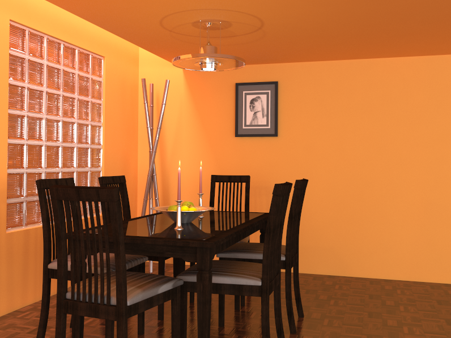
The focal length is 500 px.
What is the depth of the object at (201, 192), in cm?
289.1
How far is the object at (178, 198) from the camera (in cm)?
234.9
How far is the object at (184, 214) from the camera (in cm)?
262.0
